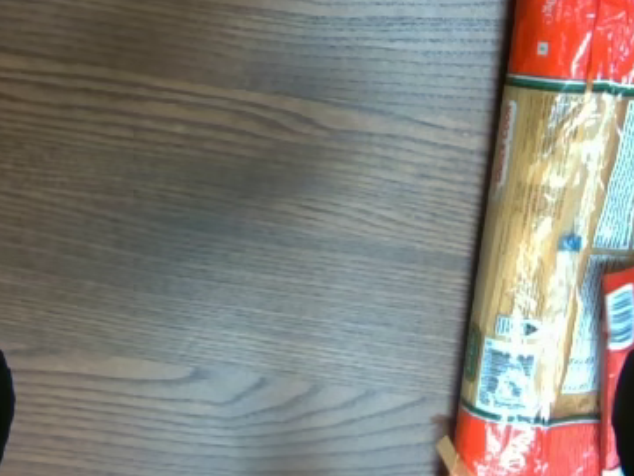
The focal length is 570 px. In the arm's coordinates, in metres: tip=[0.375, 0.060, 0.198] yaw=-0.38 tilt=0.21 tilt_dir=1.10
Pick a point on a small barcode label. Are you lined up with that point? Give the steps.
Small barcode label: pixel (620, 299)
Going straight down, the gripper lands at: (295, 148)
Gap right in the picture: about 0.164 m
Gap up in the picture: about -0.070 m
Picture right, in the arm's axes = (cos(yaw), sin(yaw)) = (cos(-0.38), sin(-0.38)) = (0.929, -0.371)
Picture up, in the arm's axes = (-sin(yaw), cos(yaw)) = (0.371, 0.929)
Move = gap right * picture right + gap up * picture up = 0.164 * (0.929, -0.371) + (-0.070) * (0.371, 0.929) = (0.126, -0.126) m
Target = tip + move = (0.375, 0.060) + (0.126, -0.126) = (0.501, -0.066) m
Length of the move = sqrt(0.126^2 + (-0.126)^2) = 0.178 m
Lined up (within 0.02 m)? 0.178 >= 0.02, so no
